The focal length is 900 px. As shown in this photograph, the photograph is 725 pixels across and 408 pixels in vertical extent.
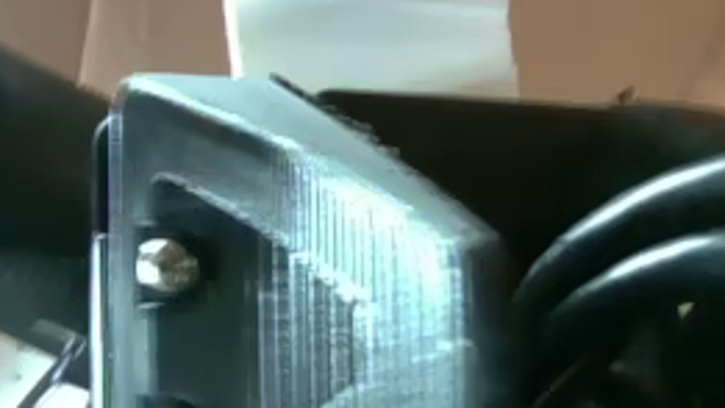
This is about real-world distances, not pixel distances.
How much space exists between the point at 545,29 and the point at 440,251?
0.85 m

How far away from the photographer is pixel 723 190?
3.23 inches

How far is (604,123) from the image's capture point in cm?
14.0

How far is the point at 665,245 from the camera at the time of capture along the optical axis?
0.08 meters

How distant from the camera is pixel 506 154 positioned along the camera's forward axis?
141 millimetres

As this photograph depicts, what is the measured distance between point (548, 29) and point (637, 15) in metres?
0.09

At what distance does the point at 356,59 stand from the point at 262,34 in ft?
0.05

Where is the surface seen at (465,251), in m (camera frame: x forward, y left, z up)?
(0.061, -0.007, -0.003)

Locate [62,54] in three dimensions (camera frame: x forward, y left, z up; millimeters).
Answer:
(990, 309, 155)

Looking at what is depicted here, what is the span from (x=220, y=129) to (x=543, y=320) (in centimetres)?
3.8

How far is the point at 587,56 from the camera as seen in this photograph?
88.5cm

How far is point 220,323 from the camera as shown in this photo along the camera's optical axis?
0.11 m

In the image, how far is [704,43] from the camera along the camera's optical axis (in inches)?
34.02

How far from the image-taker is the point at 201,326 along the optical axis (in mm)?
108

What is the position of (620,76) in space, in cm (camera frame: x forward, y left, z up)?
(88.8, -25.9, 12.7)

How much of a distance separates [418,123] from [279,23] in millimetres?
31

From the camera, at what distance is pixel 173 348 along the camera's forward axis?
11.1 centimetres
